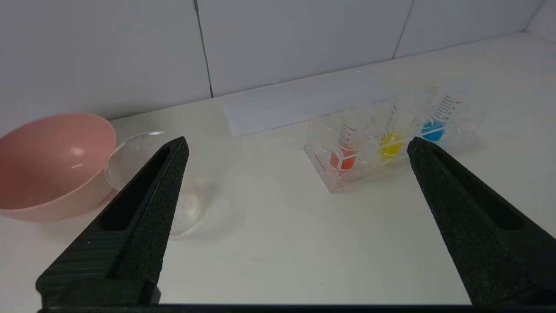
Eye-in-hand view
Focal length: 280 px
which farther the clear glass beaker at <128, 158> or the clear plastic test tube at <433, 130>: the clear plastic test tube
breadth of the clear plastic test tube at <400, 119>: 1.1in
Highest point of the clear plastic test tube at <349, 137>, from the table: 3.1in
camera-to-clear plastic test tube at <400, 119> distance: 13.5in
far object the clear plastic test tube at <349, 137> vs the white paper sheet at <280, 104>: the white paper sheet
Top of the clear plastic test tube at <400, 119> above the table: 4.4in
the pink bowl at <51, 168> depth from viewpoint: 14.6in
